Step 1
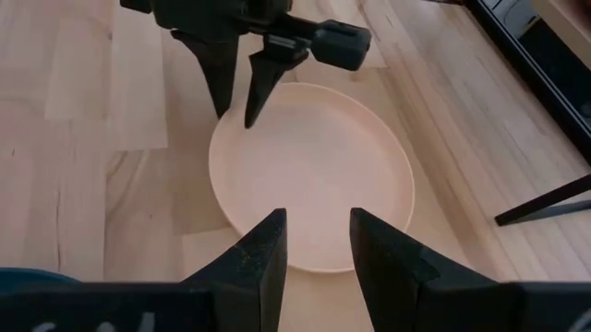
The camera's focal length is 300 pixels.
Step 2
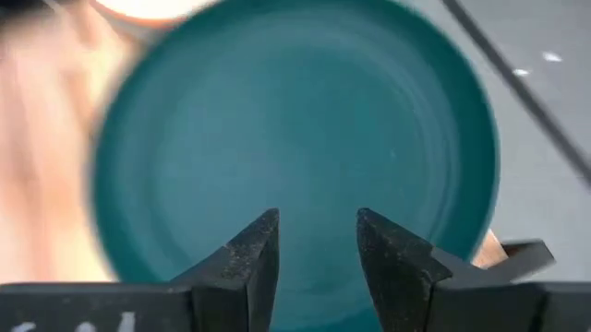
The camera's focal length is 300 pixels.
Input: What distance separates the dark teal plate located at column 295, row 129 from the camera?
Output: It's about 202 millimeters away.
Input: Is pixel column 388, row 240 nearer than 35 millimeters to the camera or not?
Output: No
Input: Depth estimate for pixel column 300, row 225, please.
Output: Somewhere near 184 millimeters.
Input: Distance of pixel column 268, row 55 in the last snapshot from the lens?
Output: About 213 millimeters from the camera.
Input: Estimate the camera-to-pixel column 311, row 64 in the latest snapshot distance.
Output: Estimated at 210 millimeters.
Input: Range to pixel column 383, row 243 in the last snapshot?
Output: Looks like 83 millimeters.
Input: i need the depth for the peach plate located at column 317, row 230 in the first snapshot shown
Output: Roughly 252 millimeters.
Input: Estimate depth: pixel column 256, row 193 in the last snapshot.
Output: 192 millimeters, roughly.
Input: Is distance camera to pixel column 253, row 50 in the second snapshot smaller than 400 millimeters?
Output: Yes
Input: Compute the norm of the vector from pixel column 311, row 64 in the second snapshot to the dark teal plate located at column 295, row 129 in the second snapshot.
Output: Estimated: 48 millimeters.
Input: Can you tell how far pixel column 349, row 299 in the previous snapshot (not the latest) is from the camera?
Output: The depth is 231 millimeters.
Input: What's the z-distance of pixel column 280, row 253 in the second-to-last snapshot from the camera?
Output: The depth is 83 millimeters.
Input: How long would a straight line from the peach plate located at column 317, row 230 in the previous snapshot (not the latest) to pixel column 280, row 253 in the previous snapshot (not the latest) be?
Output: Straight line: 173 millimeters.
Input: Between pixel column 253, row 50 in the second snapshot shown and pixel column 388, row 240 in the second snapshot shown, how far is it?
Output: 179 millimeters or so.
